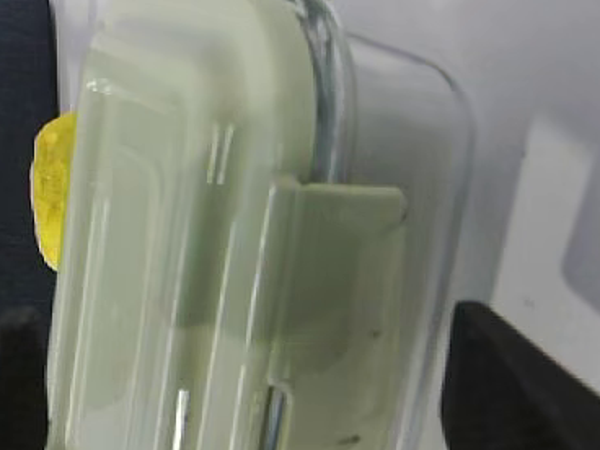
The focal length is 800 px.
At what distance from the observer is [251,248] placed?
0.403ft

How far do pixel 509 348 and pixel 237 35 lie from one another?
0.205ft

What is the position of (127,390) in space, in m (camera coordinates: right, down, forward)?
(-0.034, 0.033, 0.159)

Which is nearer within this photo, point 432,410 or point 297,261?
point 297,261

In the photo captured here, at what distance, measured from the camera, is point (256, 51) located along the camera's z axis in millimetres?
122

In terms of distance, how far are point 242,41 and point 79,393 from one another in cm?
10.2

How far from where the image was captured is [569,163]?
0.141 meters

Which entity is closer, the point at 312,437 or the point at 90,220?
the point at 312,437

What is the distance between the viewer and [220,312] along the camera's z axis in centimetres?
12.8

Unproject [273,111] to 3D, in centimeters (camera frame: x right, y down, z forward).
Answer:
(-0.4, -1.7, 12.0)

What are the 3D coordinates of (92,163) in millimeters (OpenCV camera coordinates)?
(-48, -14, 182)

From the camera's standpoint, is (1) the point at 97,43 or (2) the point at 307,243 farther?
(1) the point at 97,43

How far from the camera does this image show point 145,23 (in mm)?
157

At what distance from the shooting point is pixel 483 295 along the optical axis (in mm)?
158

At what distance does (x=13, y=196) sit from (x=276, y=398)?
0.300 meters

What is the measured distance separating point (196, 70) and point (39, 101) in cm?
31.0

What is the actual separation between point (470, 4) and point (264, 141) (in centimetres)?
6.5

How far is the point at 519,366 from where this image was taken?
10.0 centimetres

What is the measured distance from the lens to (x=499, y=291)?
0.508 feet

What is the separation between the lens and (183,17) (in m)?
0.142

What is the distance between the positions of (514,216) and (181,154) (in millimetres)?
63
